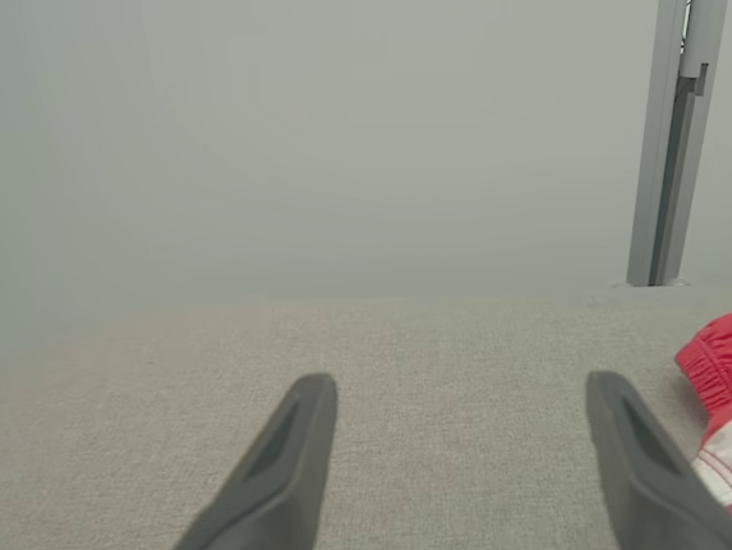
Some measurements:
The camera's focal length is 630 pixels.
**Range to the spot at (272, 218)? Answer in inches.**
30.7 in

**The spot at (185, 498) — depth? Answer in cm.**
29.0 cm

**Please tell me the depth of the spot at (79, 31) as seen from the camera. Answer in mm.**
704 mm

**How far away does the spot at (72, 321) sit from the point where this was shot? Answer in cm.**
86.1 cm

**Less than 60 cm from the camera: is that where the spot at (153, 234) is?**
No

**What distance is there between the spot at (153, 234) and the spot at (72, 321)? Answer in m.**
0.170 m

